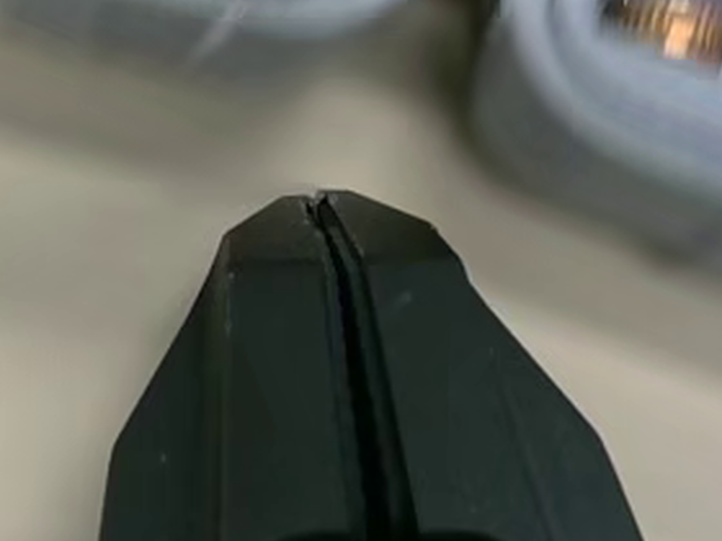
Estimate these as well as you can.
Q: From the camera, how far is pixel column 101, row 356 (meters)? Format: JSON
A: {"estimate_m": 0.091}
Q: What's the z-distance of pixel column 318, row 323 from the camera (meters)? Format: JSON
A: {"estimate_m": 0.071}
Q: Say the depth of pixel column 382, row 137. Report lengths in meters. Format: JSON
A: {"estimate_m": 0.105}
